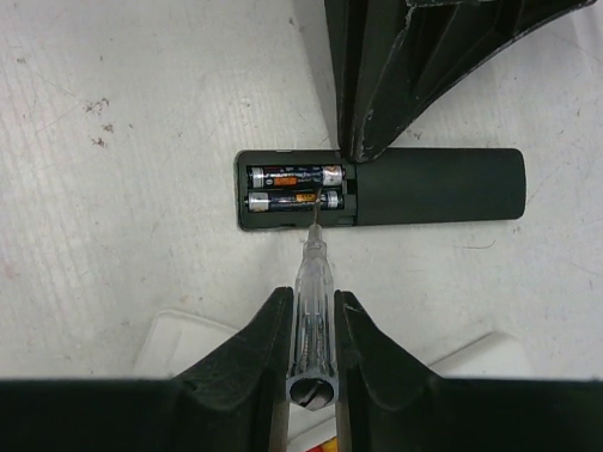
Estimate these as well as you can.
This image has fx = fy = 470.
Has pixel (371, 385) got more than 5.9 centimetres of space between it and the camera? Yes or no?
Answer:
Yes
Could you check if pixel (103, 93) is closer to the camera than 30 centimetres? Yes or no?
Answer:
Yes
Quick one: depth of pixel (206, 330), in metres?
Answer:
0.218 metres
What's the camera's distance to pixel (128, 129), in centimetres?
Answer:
21.7 centimetres
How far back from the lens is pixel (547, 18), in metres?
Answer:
0.190 metres
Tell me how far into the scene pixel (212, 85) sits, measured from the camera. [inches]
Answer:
8.9 inches
